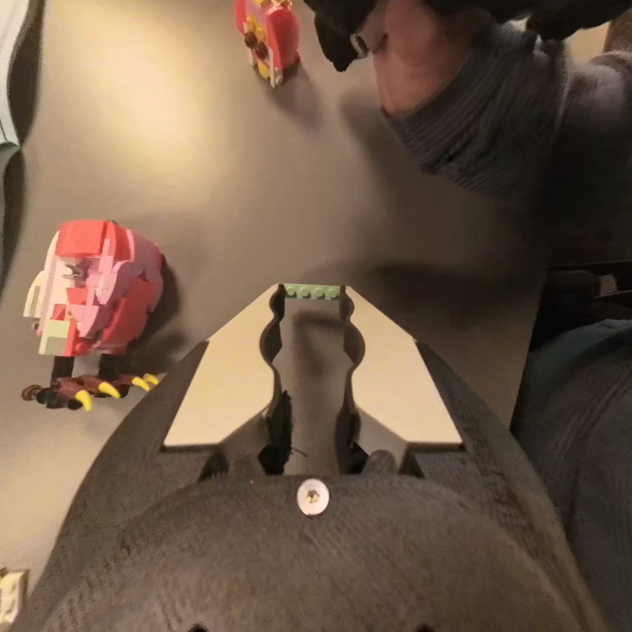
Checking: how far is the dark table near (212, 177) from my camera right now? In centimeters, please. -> 16.7 cm
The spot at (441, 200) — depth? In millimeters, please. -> 183 mm
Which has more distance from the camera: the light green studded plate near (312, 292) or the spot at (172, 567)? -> the light green studded plate near (312, 292)
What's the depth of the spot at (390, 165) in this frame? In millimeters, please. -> 180 mm
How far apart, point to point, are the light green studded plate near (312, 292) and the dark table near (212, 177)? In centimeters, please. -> 9.8 cm
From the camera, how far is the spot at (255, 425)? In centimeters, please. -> 6.7 cm
